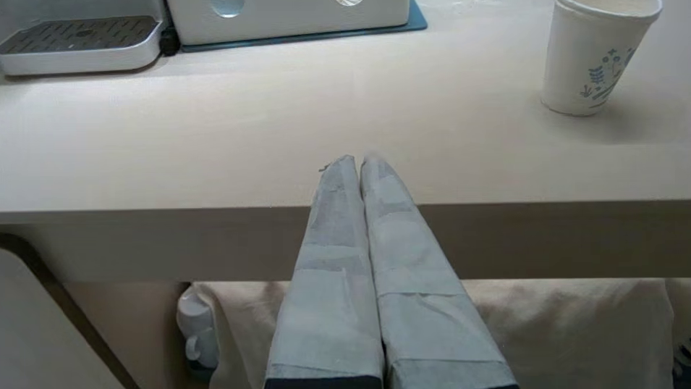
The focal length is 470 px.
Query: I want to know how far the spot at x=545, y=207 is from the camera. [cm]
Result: 34.8 cm.
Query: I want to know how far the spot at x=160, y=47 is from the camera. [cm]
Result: 54.6 cm.
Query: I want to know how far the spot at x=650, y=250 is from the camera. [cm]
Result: 38.3 cm.
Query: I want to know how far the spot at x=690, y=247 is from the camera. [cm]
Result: 37.9 cm.
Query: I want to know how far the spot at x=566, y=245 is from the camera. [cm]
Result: 37.9 cm.
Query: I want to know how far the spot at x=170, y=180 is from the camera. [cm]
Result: 38.0 cm.
